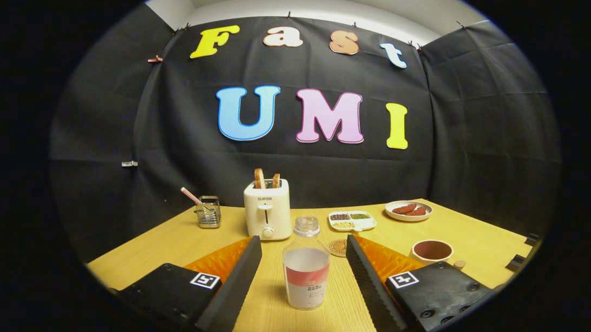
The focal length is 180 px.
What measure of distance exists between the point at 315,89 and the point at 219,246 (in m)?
0.848

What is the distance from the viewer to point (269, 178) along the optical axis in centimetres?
77.3

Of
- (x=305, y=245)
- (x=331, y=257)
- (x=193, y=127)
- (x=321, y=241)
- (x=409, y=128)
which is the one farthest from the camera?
(x=409, y=128)

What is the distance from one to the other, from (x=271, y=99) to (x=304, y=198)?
0.548 meters

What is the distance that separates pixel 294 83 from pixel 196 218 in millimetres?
809

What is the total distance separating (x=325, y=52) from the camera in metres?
0.805

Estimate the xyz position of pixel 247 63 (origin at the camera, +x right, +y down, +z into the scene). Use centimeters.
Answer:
(-25.9, -60.2, 74.9)

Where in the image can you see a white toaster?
[267, 209]

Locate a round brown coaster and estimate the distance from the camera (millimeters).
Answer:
[338, 248], 403 millimeters

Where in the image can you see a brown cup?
[431,251]

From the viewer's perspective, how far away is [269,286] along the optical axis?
0.270 m

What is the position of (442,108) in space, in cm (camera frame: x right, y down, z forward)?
(100.7, -46.0, 84.4)

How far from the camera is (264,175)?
77.0 centimetres

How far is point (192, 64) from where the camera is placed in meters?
0.703

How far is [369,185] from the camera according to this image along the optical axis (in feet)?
2.767

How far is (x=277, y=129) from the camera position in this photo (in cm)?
77.4

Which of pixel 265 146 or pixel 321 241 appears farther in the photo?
pixel 265 146

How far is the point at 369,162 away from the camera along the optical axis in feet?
2.754

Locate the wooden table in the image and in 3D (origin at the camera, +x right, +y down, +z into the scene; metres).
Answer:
(216, 234), at (-0.247, 0.240, 0.474)

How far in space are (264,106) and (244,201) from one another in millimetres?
528

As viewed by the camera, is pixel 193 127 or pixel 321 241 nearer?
pixel 321 241

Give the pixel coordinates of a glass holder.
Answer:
(208, 212)

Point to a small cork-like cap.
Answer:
[459,263]
